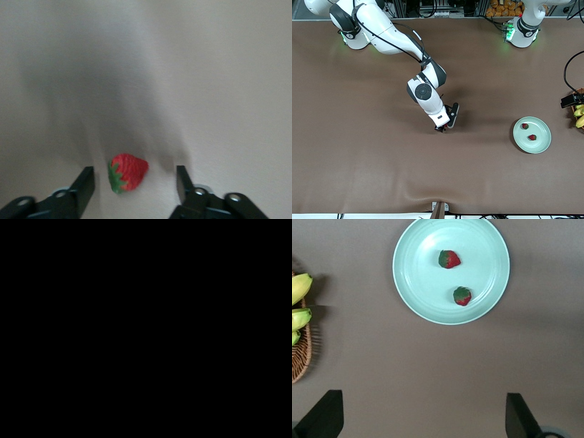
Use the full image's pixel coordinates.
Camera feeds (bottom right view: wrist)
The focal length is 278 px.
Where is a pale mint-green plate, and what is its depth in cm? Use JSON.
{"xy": [419, 282], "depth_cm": 49.5}
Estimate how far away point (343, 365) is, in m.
0.547
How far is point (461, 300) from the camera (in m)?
0.478
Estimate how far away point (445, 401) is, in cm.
55.9
